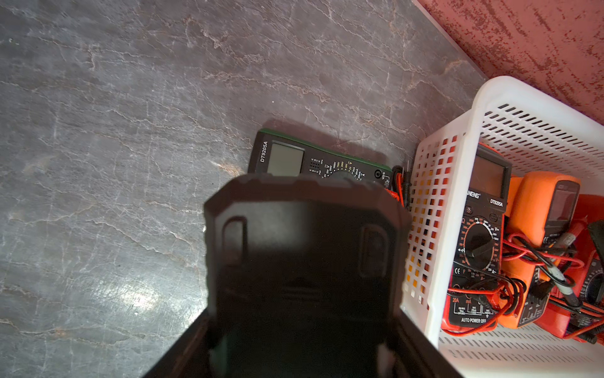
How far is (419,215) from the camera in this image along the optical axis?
246 mm

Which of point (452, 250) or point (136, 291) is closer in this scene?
point (452, 250)

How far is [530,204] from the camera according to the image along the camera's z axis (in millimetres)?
230

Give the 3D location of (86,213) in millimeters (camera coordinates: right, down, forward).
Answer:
(-200, 22, 198)

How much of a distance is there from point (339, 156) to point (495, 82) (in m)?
0.147

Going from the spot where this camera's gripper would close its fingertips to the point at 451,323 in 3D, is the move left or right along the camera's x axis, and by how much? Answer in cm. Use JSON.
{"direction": "right", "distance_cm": 14.5}

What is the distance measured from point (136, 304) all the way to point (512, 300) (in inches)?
15.12

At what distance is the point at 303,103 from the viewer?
0.820 ft

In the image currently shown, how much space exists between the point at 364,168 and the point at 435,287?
126 millimetres

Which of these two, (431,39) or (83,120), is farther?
(431,39)

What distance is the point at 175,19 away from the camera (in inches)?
8.31

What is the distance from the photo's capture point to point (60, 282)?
0.195m

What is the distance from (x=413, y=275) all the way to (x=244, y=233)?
232 millimetres

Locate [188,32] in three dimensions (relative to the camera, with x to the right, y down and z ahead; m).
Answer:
(-0.113, -0.147, 0.215)

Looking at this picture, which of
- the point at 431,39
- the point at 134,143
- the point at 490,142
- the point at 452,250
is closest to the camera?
the point at 452,250

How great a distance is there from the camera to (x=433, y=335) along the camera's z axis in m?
0.180

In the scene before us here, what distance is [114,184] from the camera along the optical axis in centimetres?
20.3

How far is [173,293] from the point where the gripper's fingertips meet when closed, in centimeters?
18.9

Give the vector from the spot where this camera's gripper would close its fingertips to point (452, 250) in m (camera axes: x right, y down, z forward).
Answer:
(0.130, 0.000, 0.086)

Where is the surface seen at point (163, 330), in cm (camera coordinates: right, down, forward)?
(-14.1, 13.9, 22.0)

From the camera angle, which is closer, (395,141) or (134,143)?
(134,143)

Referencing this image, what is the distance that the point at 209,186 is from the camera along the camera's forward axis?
226 mm

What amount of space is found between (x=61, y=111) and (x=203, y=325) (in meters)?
0.239

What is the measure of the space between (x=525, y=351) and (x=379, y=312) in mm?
333

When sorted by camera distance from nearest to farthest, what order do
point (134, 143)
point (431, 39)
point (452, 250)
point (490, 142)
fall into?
point (452, 250) < point (134, 143) < point (490, 142) < point (431, 39)

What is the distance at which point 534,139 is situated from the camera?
0.252 m

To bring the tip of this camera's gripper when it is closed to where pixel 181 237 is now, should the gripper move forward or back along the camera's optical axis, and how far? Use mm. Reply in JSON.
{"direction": "forward", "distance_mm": 125}
